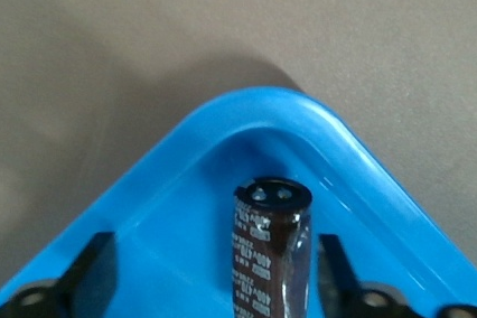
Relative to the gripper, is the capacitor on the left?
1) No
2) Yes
1
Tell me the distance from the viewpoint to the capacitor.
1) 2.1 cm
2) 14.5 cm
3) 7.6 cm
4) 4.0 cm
2
